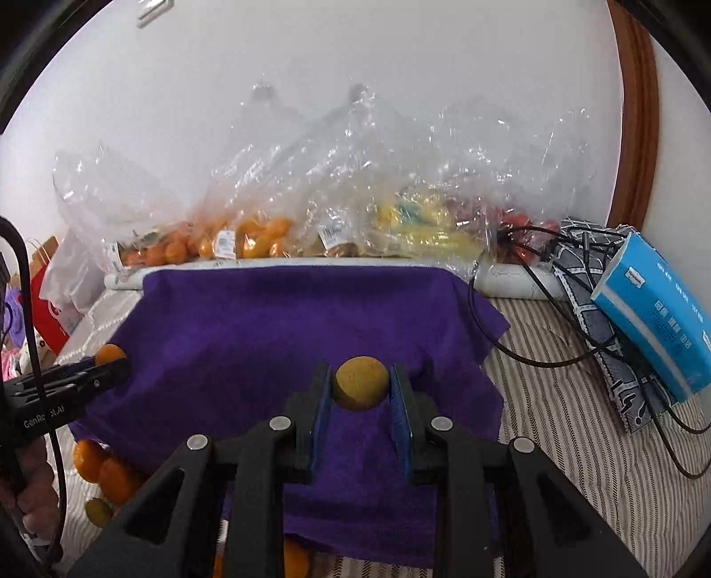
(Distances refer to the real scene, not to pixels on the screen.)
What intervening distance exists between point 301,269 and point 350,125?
0.20 metres

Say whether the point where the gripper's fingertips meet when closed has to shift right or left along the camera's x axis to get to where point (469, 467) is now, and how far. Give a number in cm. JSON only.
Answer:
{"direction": "right", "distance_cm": 2.6}

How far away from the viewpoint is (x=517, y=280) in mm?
229

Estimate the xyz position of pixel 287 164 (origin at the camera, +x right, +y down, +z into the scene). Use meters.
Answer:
(-0.095, -0.175, 0.310)

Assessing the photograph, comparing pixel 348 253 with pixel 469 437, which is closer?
pixel 469 437

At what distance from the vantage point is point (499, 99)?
0.865 feet

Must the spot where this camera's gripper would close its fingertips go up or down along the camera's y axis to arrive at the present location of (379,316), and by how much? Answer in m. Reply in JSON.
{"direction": "up", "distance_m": 0.024}

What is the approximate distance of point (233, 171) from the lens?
31.2 centimetres

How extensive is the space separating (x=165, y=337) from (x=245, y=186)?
0.22 meters

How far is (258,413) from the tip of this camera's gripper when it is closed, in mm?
97

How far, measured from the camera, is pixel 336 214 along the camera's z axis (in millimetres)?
281

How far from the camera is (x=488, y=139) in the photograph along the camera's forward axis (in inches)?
11.07

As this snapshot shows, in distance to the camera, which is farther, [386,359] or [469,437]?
[386,359]

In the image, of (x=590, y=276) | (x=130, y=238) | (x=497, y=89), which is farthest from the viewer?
(x=130, y=238)

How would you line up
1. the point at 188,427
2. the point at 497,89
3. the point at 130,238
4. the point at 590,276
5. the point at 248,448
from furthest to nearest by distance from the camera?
1. the point at 130,238
2. the point at 497,89
3. the point at 590,276
4. the point at 188,427
5. the point at 248,448

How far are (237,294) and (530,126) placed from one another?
0.45 m

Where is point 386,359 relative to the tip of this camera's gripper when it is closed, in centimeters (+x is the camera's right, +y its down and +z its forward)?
(1.8, 0.6, 7.1)

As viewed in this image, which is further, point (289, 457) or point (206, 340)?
point (206, 340)

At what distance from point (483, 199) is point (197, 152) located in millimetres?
417

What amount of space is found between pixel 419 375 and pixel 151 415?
0.23m

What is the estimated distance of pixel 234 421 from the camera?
0.17 meters

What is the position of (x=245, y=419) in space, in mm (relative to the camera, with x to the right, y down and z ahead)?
(-83, 84, 171)

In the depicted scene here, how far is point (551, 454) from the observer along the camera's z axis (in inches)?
5.08

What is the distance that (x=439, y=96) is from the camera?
0.906 feet

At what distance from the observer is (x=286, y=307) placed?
254 millimetres

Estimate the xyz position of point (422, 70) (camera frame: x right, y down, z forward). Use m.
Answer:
(0.080, -0.302, 0.255)

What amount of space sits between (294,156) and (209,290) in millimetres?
195
